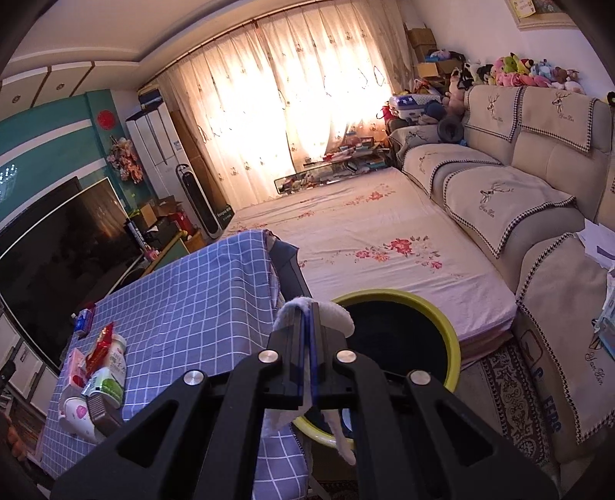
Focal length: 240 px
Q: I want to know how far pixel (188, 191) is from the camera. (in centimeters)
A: 218.5
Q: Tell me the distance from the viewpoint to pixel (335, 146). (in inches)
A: 97.5
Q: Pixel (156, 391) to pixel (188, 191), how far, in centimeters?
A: 234.4
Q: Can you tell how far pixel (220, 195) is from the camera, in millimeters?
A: 2718
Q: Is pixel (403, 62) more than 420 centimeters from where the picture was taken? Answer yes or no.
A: no
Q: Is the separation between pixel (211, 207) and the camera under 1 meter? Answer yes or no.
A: no
